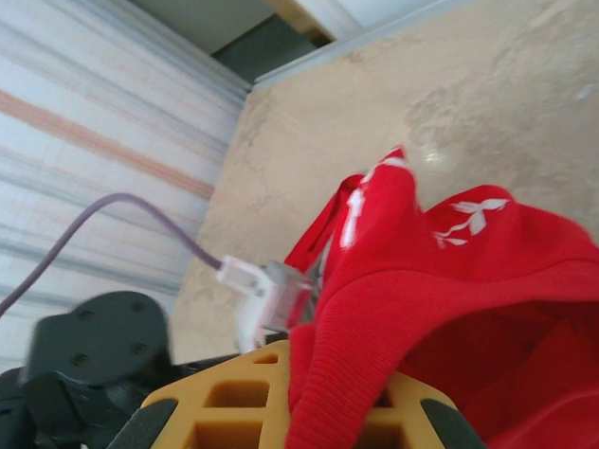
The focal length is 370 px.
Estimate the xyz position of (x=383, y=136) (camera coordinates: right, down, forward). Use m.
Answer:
(0.105, -0.110, 0.466)

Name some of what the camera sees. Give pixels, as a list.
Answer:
- ribbed red hem (356, 375)

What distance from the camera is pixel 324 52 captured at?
0.648 meters

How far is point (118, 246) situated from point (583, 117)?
0.737 metres

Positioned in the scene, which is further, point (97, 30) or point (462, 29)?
point (97, 30)

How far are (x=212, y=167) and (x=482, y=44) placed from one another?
59.6cm

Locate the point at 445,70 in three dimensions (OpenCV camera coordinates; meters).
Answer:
(0.168, -0.177, 0.426)

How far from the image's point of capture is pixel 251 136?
73.6 centimetres

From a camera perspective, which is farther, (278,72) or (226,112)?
(226,112)

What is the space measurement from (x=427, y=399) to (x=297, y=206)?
48.9cm

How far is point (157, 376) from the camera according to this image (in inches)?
7.61

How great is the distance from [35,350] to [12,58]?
646 millimetres

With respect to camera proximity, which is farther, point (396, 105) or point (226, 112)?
point (226, 112)

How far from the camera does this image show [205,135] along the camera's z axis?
2.710 feet

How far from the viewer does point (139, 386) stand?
18.4 centimetres

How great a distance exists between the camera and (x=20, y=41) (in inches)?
24.15

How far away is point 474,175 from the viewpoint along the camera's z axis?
358 mm

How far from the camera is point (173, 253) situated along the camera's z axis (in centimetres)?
79.7
